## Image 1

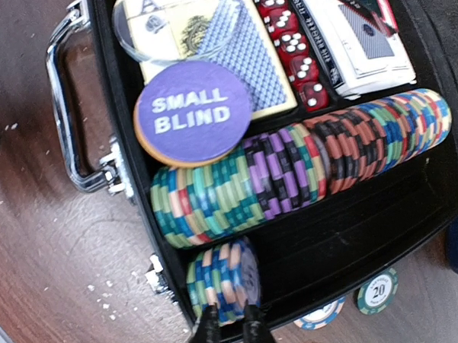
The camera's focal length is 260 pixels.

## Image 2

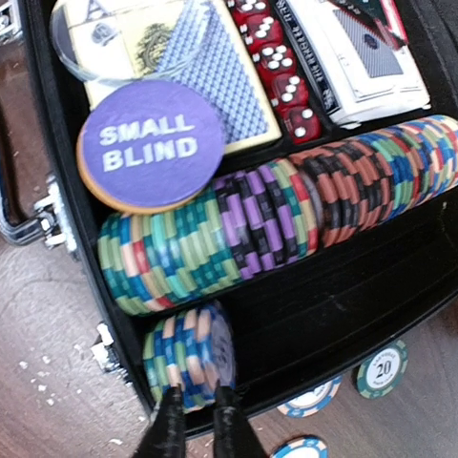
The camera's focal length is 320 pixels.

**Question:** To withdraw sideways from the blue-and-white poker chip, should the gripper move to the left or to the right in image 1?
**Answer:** left

